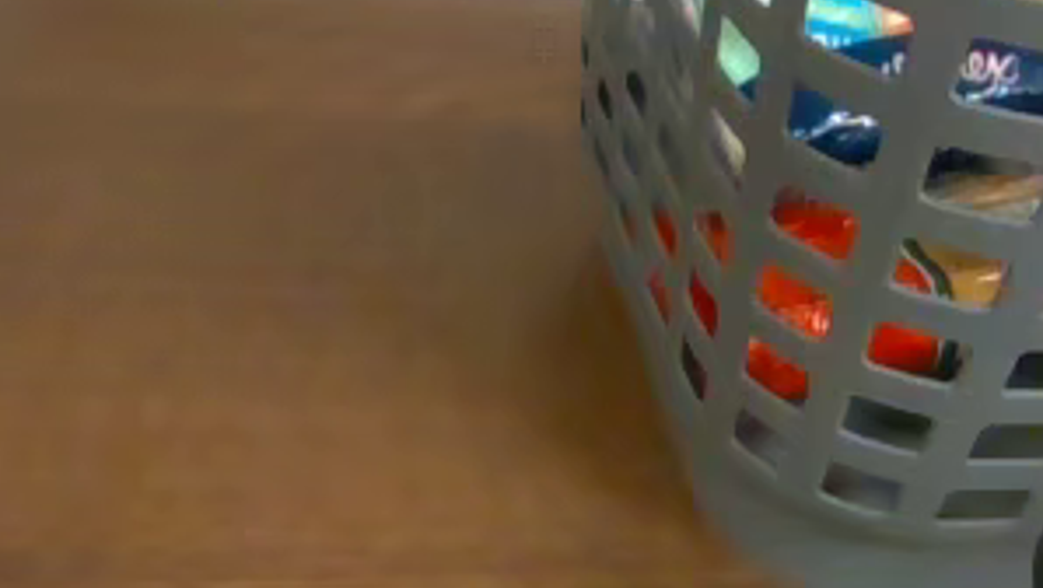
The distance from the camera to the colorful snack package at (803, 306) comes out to 253 mm.
